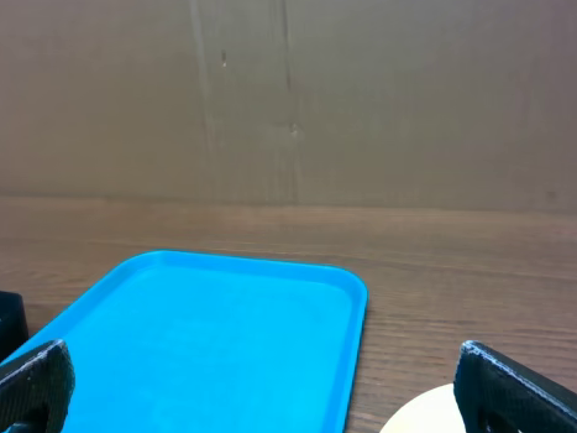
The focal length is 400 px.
In this image, the depth of pixel (x=350, y=260) is roughly 487 mm.
Along the camera's viewing axis, pixel (x=501, y=56) is 503 mm out.
Between pixel (x=565, y=182) and pixel (x=502, y=308), the one more in the foreground is pixel (x=502, y=308).
The camera is separated from pixel (x=573, y=92) by 499 mm.
The camera is separated from pixel (x=420, y=99) by 546 mm.
In this image, the depth of pixel (x=96, y=14) is roughly 618 mm.
The vector from pixel (x=350, y=260) to pixel (x=420, y=99) has a length of 240 mm.
Taking depth into account, pixel (x=502, y=308) and pixel (x=96, y=14) are 692 mm apart.
